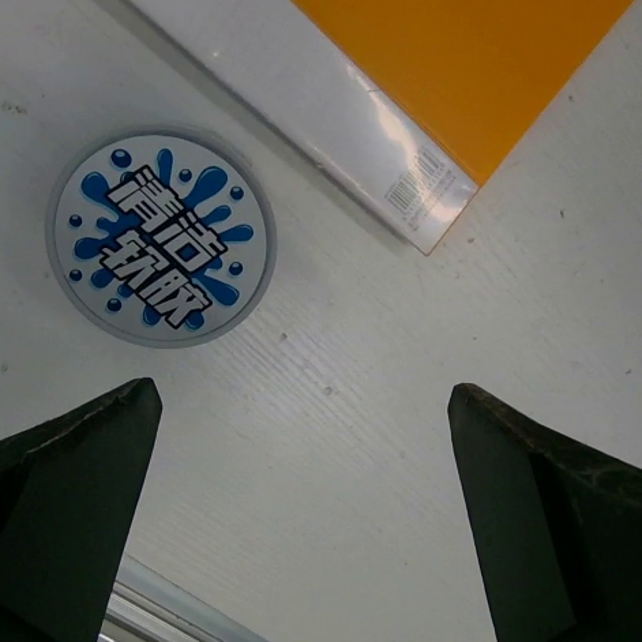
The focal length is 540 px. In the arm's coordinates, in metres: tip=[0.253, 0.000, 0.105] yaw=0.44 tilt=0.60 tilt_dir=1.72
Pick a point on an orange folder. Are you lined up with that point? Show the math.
Orange folder: at (468, 68)
Spot straight below the gripper: (270, 308)
Offset right in the picture: about 0.077 m
Offset up in the picture: about 0.096 m
Picture right, in the arm's axes = (cos(yaw), sin(yaw)) = (cos(0.44), sin(0.44)) = (0.905, 0.426)
Picture up, in the arm's axes = (-sin(yaw), cos(yaw)) = (-0.426, 0.905)
Move = offset right * picture right + offset up * picture up = 0.077 * (0.905, 0.426) + 0.096 * (-0.426, 0.905) = (0.029, 0.120) m
New position = tip + move = (0.253, 0.000) + (0.029, 0.120) = (0.282, 0.120) m
Distance to move = sqrt(0.029^2 + 0.120^2) = 0.123 m
Lined up (within 0.02 m)? 0.123 >= 0.02, so no
